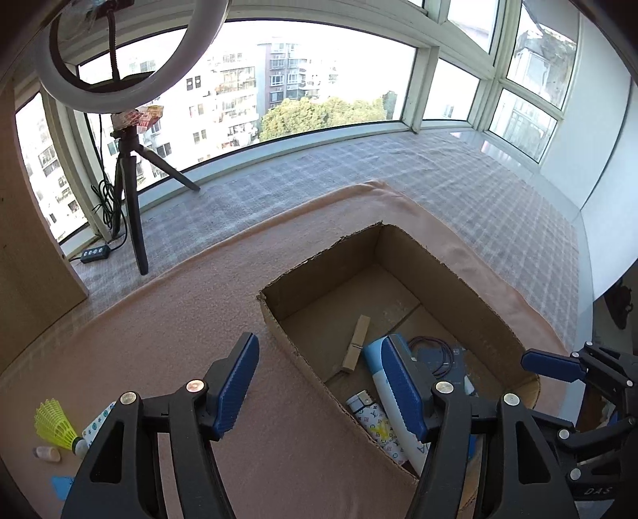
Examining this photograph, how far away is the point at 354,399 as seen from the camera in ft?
0.644

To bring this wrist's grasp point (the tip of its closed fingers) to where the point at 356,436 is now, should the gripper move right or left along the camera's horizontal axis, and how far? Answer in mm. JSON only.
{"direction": "right", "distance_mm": 33}

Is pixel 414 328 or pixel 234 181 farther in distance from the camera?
pixel 234 181

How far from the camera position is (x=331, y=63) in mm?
426

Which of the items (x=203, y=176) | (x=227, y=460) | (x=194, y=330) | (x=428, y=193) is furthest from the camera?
(x=428, y=193)

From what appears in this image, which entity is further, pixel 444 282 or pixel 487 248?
pixel 487 248

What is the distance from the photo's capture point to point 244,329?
245mm

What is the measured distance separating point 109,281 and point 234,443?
28.5 centimetres

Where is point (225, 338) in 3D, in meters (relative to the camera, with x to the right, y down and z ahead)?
(-0.100, 0.068, 0.237)

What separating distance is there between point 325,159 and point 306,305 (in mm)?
359

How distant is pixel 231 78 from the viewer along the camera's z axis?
0.335 metres

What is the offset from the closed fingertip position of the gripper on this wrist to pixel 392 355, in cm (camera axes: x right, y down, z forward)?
(3.2, 0.2, -2.9)

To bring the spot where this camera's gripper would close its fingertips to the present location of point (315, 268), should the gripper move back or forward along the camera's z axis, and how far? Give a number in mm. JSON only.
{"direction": "forward", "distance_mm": 107}

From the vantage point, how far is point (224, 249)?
1.015ft

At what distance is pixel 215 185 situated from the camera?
0.399 m

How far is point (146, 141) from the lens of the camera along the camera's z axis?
1.026 ft

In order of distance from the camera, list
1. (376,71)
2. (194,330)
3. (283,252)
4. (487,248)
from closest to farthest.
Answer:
(194,330) → (283,252) → (487,248) → (376,71)

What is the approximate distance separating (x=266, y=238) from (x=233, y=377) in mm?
262

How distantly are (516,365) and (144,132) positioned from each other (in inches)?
21.00

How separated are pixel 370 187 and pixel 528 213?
49.9 centimetres

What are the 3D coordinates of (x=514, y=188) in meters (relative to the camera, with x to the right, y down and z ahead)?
(0.626, -0.271, 0.575)

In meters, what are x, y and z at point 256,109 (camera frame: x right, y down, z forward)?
(-0.133, -0.337, 0.418)

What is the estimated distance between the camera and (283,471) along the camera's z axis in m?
0.162

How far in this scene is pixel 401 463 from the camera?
6.12 inches

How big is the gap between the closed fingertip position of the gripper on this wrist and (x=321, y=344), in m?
0.114

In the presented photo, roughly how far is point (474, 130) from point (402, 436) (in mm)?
1454

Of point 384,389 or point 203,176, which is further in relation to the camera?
point 203,176
